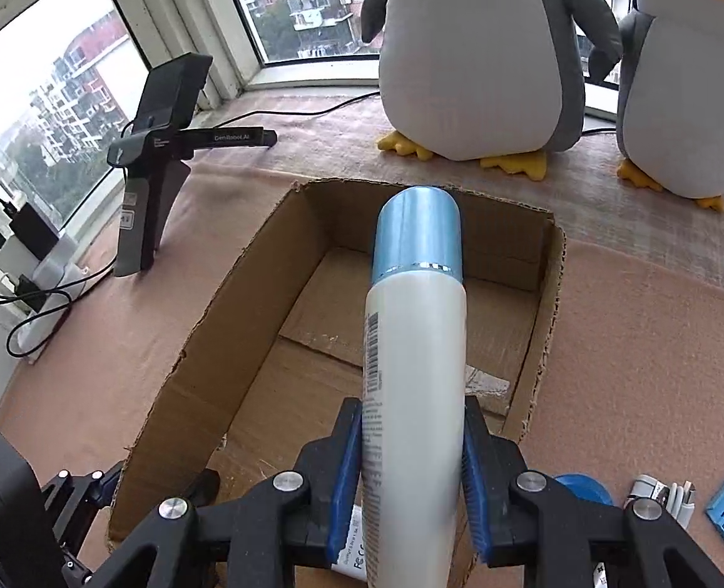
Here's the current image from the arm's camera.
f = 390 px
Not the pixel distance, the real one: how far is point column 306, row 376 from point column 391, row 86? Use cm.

24 centimeters or so.

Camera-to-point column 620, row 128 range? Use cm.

That's 24 centimeters.

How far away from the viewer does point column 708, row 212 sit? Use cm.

It's roughly 22 centimeters from the lens.

